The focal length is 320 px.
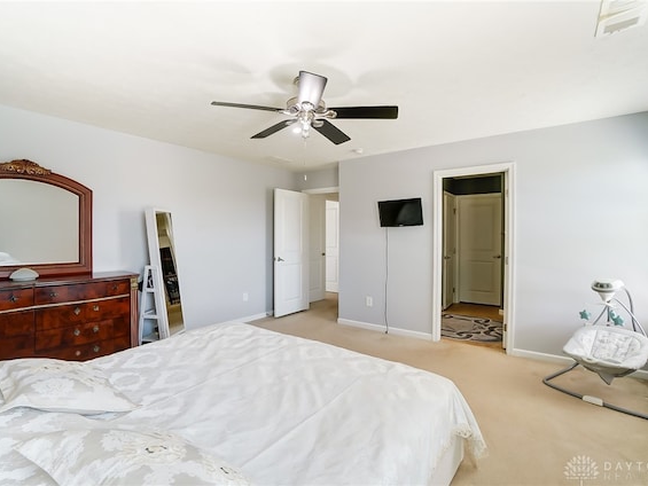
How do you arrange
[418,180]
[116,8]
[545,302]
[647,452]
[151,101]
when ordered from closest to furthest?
1. [116,8]
2. [647,452]
3. [151,101]
4. [545,302]
5. [418,180]

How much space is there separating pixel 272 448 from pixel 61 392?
0.87 meters

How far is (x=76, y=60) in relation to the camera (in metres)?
2.10

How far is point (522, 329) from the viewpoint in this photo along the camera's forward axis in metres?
3.54

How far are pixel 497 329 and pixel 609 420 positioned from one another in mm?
2344

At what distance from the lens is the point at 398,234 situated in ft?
14.4

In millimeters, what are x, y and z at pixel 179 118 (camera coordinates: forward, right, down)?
(3116, -1390, -1196)

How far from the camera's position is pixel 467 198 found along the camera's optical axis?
636 cm

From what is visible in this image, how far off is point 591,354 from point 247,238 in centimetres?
422

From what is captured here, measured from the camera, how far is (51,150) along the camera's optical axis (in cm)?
312

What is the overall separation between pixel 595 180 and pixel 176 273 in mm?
4583

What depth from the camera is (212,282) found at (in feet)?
14.7

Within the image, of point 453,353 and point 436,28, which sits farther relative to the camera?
point 453,353

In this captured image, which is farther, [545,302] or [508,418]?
[545,302]

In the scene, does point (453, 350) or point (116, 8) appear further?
point (453, 350)

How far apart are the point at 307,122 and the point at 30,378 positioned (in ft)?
6.64

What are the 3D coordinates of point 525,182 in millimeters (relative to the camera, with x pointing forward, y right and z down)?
(3507, 2187, -652)

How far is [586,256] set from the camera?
10.6 feet

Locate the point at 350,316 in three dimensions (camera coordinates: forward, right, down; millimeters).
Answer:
(4820, 391, 1102)

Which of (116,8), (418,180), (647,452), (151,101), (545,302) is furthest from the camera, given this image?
(418,180)

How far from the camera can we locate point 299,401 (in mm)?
1385

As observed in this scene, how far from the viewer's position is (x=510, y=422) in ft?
7.53

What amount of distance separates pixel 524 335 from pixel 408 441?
9.97ft
